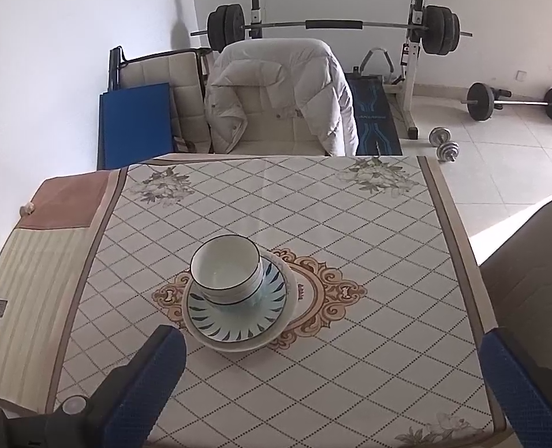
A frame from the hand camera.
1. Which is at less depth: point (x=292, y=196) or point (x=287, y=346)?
point (x=287, y=346)
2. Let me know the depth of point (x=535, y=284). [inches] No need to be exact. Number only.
26
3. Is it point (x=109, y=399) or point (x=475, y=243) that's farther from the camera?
point (x=475, y=243)
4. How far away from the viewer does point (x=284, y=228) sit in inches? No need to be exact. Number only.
30
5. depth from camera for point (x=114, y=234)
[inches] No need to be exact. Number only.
32
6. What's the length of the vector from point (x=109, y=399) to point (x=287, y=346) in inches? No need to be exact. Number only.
21
